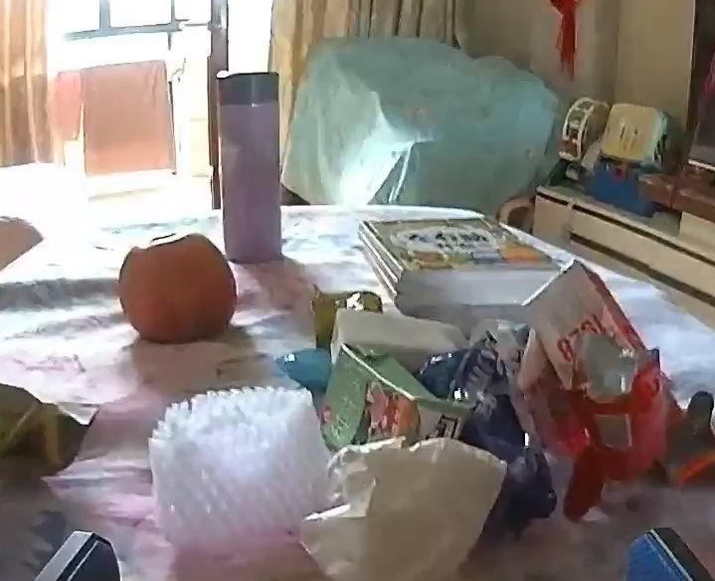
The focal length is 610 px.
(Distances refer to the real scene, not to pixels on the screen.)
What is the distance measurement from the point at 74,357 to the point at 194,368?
109mm

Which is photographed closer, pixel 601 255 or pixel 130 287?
pixel 130 287

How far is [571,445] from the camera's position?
0.32 meters

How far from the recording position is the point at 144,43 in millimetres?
3025

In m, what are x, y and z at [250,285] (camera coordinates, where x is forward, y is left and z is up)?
(0.560, 0.096, 0.006)

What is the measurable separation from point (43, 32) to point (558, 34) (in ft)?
7.67

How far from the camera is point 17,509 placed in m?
0.30

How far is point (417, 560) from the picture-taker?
235mm

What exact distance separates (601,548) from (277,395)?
18.1cm

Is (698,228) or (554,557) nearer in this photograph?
(554,557)

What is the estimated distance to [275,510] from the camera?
274 millimetres

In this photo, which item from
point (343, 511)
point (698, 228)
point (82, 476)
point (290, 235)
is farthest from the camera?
point (698, 228)

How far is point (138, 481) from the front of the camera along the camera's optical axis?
32.9cm

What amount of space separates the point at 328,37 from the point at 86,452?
2.29 meters

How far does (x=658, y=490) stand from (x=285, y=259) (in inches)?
16.48

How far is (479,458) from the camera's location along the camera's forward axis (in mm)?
261

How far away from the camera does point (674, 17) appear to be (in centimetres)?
164.8

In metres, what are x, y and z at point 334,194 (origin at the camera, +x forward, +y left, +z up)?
(2.071, 0.076, 0.319)

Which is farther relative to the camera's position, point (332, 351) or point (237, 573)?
point (332, 351)

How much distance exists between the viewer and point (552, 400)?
0.35 meters

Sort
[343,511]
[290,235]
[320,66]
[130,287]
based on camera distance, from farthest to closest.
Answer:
[320,66] > [290,235] > [130,287] > [343,511]

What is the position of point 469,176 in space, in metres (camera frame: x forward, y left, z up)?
(1.914, -0.346, 0.357)

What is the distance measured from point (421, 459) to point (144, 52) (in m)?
3.31
